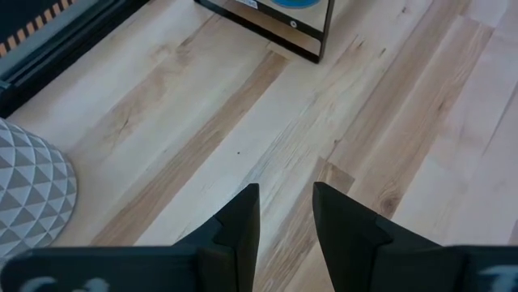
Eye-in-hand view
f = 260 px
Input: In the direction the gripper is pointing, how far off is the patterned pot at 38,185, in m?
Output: 0.094 meters.
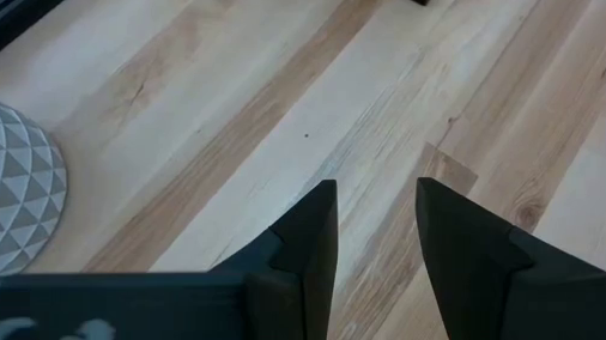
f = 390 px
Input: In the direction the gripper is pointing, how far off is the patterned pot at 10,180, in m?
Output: 0.095 meters.
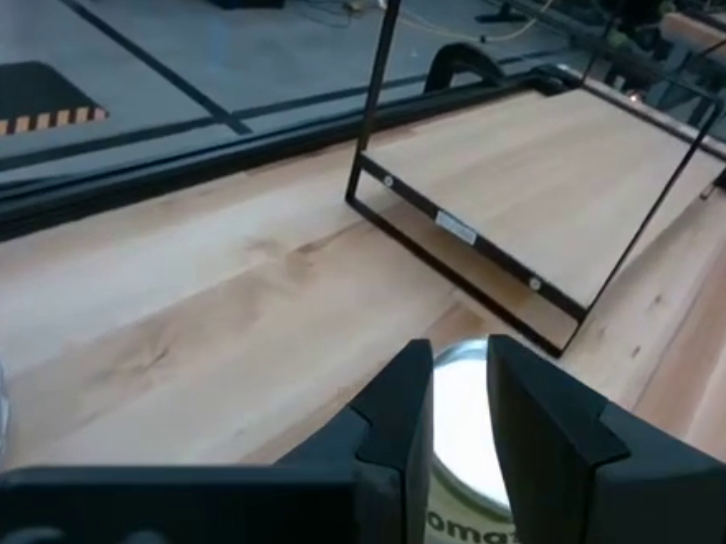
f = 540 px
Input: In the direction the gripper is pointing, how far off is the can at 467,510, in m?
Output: 0.027 meters.
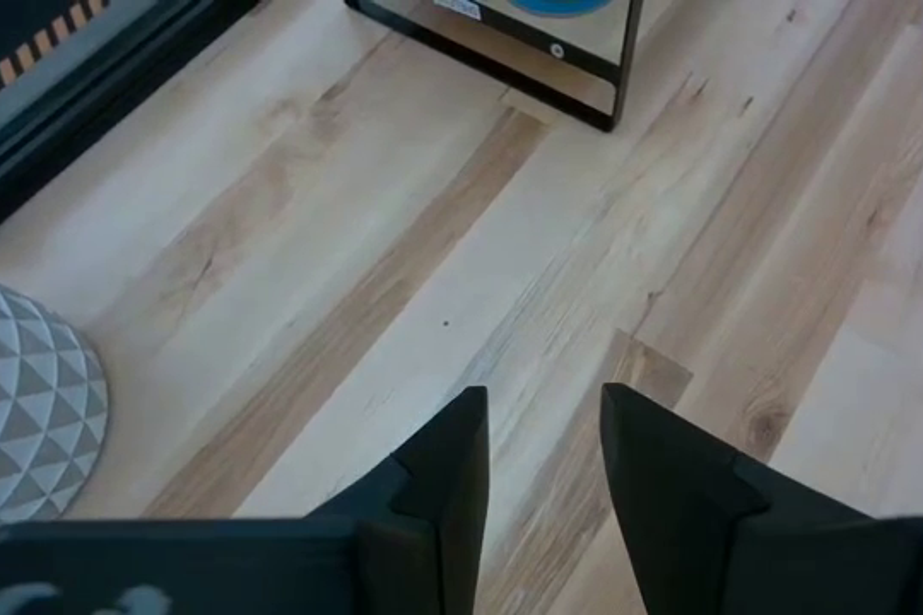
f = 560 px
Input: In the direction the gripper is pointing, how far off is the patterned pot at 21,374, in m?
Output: 0.097 meters.
